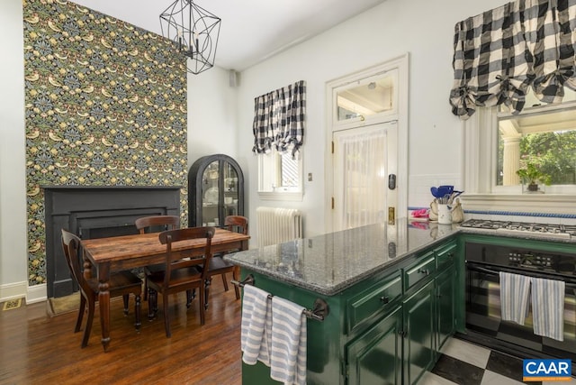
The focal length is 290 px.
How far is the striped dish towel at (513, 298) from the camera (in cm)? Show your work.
Edge pixels: (516, 274), (511, 322)
Physical span ≈ 32.3 cm
Apparent span = √((516 − 511)² + (322 − 274)²) = 48 px
Distance from the camera = focal length × physical span ÷ apparent span = 290 × 32.3 ÷ 48 = 195.1 cm
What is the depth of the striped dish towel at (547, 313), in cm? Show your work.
Edge pixels: (548, 279), (546, 337)
Physical span ≈ 36.2 cm
Apparent span = √((548 − 546)² + (337 − 279)²) = 58 px
Distance from the camera = focal length × physical span ÷ apparent span = 290 × 36.2 ÷ 58 = 181.0 cm
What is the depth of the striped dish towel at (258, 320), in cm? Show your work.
Edge pixels: (255, 286), (253, 365)
Physical span ≈ 32.6 cm
Apparent span = √((255 − 253)² + (365 − 286)²) = 79 px
Distance from the camera = focal length × physical span ÷ apparent span = 290 × 32.6 ÷ 79 = 119.7 cm
